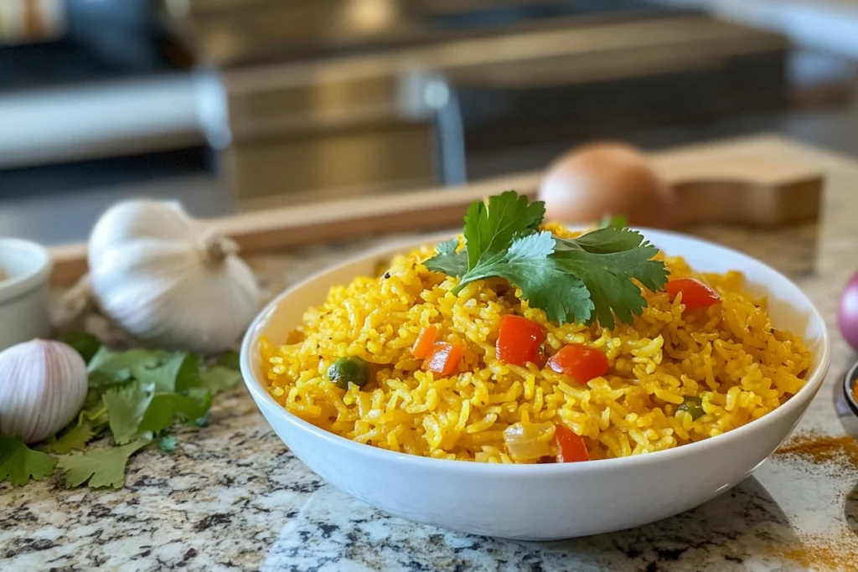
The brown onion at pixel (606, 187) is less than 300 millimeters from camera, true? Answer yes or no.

No

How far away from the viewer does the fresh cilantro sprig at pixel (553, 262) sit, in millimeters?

479

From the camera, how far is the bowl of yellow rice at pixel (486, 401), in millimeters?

467

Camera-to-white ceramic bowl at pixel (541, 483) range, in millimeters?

431

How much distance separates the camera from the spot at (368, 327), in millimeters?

498

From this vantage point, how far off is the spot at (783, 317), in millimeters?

540

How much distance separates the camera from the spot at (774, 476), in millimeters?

504

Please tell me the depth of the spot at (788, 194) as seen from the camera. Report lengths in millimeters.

748

